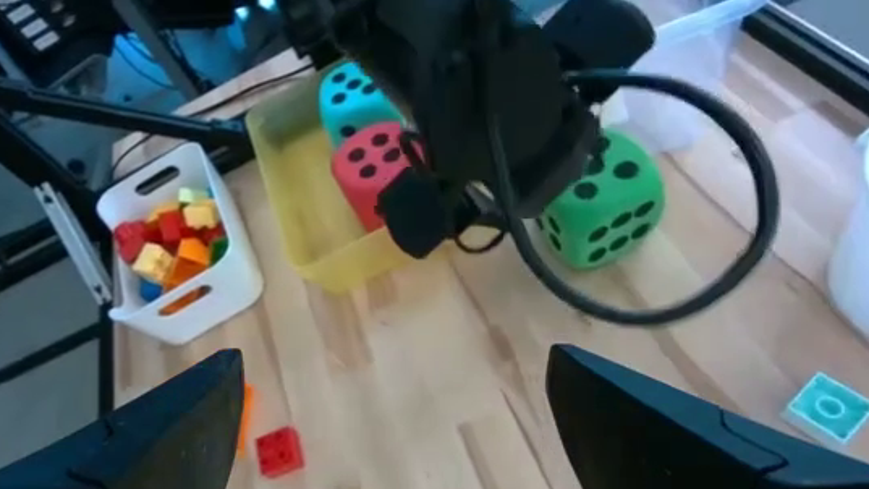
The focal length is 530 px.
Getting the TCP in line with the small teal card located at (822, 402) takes 11 in to the right and 5 in down.
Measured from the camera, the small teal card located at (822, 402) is 13 in away.
